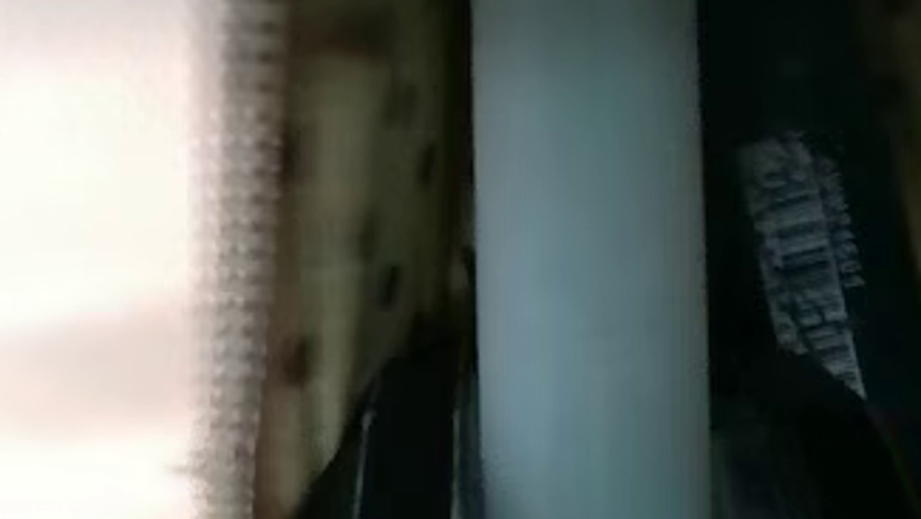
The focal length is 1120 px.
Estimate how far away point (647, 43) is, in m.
0.072
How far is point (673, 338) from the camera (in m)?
0.073
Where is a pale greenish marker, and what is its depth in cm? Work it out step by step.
Pixel: (590, 296)
Edges: (480, 332), (704, 326)
Span in pixels = √((704 - 480)² + (332 - 326)²) = 224 px
Actual span ≈ 1.5 cm
Depth = focal length · actual span / span in pixels = 1120 · 1.5 / 224 = 7.5 cm
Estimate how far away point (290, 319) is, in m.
0.075
